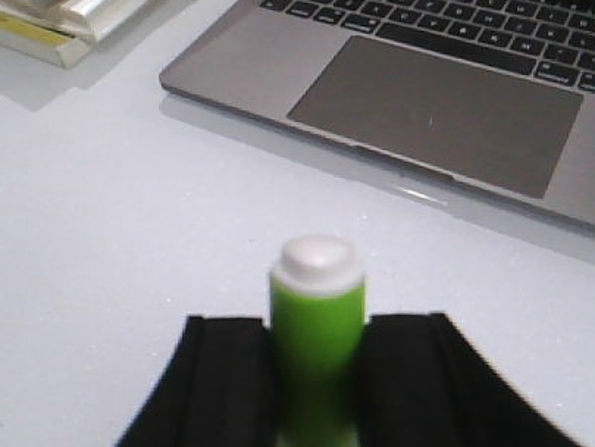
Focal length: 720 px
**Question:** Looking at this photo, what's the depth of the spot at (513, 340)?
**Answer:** around 30.0 cm

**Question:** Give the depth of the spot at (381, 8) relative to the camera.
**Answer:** around 44.5 cm

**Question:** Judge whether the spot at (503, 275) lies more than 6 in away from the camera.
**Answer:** yes

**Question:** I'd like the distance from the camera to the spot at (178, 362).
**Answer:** around 10.1 cm

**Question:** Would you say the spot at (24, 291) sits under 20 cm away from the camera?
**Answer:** no

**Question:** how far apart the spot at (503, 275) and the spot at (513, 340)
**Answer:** around 3.2 cm

